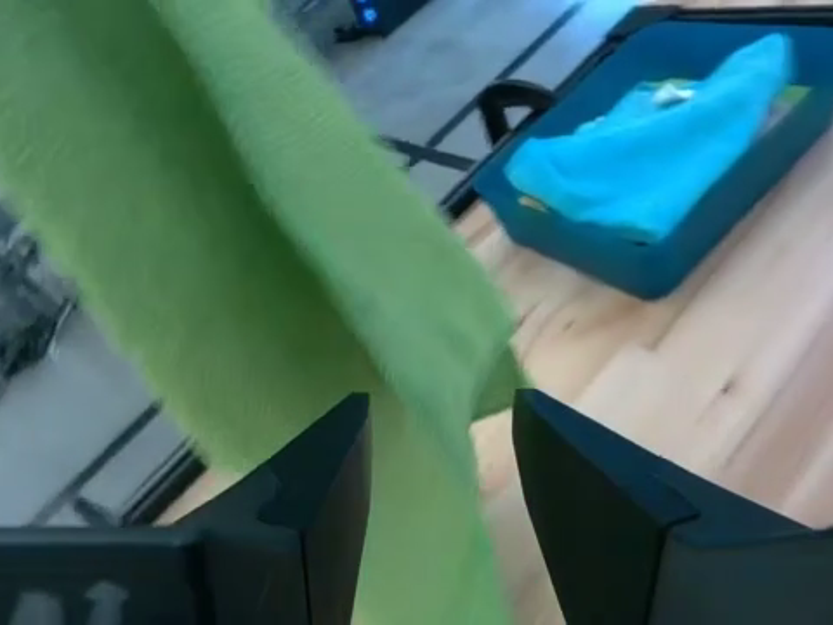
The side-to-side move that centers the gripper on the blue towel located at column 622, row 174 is 16.0 centimetres to the right.
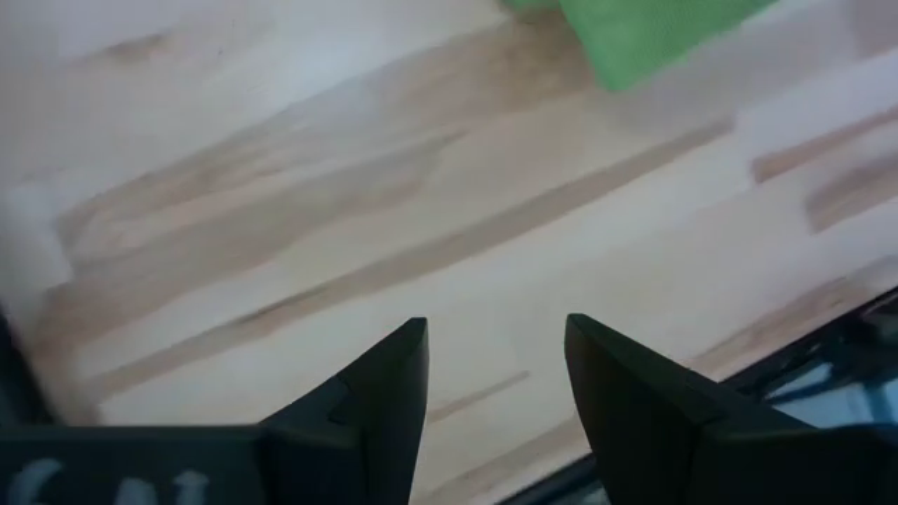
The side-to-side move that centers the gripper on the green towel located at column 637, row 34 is 8.0 centimetres to the right.
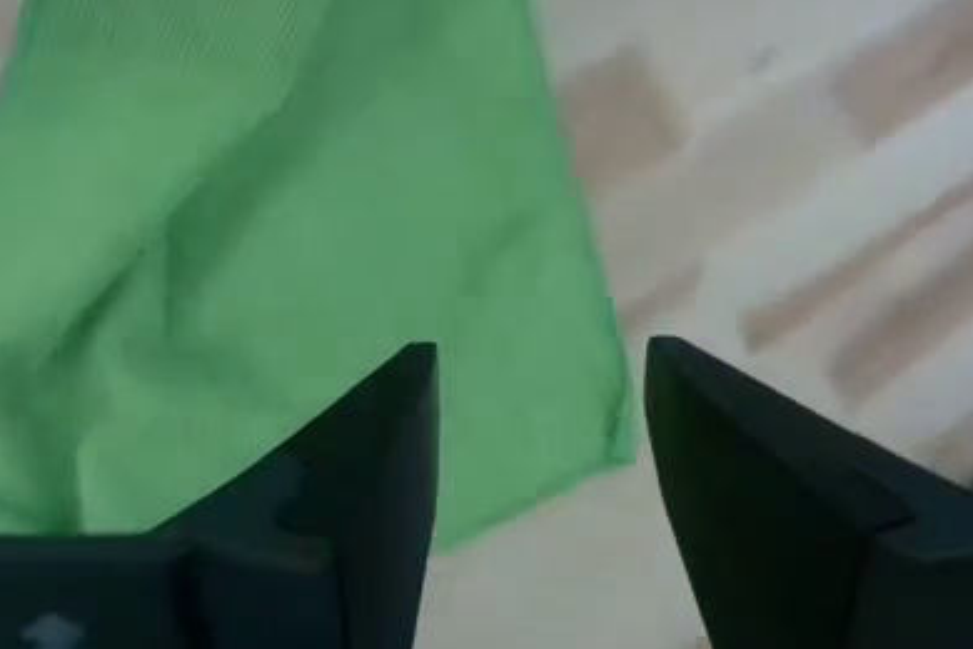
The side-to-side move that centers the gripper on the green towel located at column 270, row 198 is 7.9 centimetres to the left.
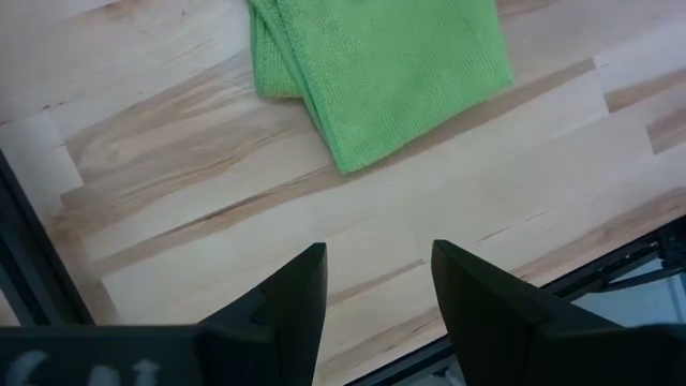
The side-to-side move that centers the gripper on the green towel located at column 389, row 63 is 1.5 centimetres to the right.
